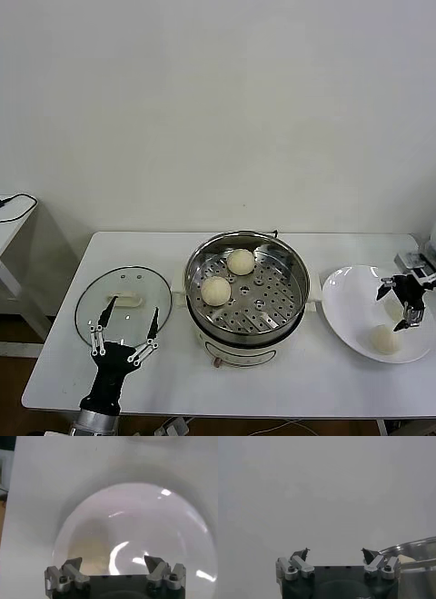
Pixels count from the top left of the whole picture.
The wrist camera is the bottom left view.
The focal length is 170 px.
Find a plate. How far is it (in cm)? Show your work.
Location: (190, 513)
Edge pixels: (72, 512), (215, 566)
Span in pixels = sqrt((215 - 72)^2 + (566 - 512)^2) = 153 px
Real span: about 29.7 cm
Depth = focal length * real span / span in pixels = 170 * 29.7 / 153 = 33.0 cm
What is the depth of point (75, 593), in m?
0.143
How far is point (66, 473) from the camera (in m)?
0.343
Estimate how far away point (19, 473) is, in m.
0.341
